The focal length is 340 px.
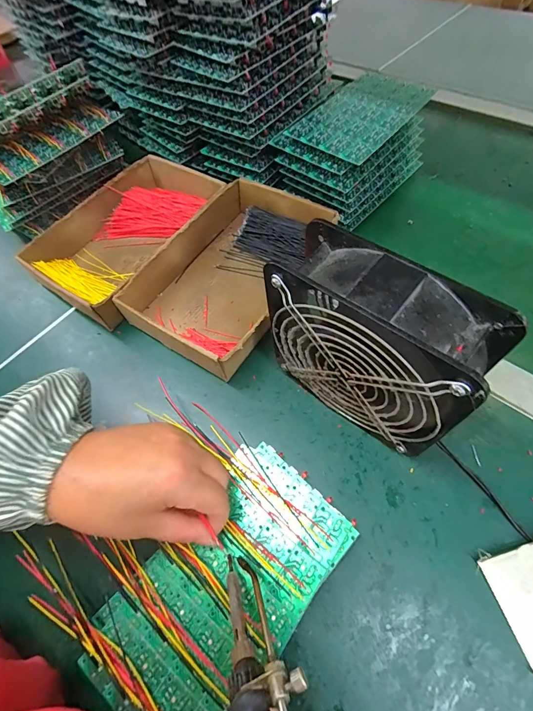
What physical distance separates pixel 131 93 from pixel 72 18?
0.531ft

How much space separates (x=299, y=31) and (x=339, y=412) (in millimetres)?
433

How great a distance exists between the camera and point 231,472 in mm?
278

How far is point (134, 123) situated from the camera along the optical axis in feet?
1.947

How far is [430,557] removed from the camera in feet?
0.853

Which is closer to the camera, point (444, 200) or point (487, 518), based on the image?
point (487, 518)

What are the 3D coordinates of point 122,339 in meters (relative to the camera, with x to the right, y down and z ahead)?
(-0.164, -0.018, 0.391)

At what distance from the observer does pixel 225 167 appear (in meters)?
0.479

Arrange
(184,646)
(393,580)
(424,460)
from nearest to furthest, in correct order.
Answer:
1. (184,646)
2. (393,580)
3. (424,460)

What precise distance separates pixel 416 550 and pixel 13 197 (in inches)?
23.72

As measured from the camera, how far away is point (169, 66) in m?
0.428

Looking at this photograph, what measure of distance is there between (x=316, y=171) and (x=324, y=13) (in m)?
0.186

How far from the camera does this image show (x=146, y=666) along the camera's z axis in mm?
223

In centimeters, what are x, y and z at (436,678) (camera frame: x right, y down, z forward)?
(11.3, 21.4, 22.8)

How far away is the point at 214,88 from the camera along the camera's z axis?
0.398 metres

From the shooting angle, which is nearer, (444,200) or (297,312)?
(297,312)

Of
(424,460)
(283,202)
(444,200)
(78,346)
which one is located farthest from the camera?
(444,200)

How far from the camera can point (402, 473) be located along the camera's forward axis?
0.954 feet

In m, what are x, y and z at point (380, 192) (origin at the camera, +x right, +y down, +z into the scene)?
(0.149, -0.213, 0.452)

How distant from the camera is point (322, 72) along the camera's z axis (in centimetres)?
46.1

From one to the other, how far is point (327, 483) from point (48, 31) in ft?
2.641

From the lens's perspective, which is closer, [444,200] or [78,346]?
[78,346]

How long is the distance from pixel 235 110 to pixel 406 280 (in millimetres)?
331
